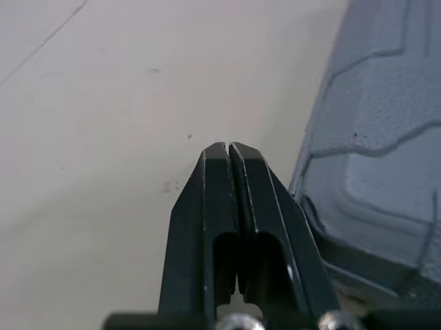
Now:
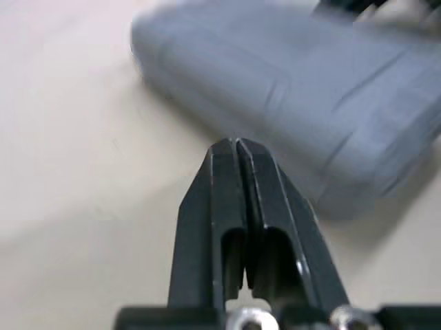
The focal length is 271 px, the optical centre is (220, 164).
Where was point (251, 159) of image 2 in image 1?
on the gripper
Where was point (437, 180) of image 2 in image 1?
out of view
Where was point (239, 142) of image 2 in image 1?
on the gripper
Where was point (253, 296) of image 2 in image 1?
on the gripper
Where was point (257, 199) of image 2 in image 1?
on the gripper
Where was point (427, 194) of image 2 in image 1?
out of view
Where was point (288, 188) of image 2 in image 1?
on the gripper
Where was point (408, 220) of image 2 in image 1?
out of view
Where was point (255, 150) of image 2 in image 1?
on the gripper
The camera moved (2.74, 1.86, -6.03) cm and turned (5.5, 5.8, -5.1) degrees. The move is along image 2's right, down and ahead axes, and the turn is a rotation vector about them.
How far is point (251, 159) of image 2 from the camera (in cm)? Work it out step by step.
Same point in image 1: it moves with the camera, so can't triangulate
Estimated depth ≈ 7.1 cm
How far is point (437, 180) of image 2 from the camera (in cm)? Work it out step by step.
Same point in image 1: out of view, so can't triangulate
Estimated depth ≈ 14.3 cm
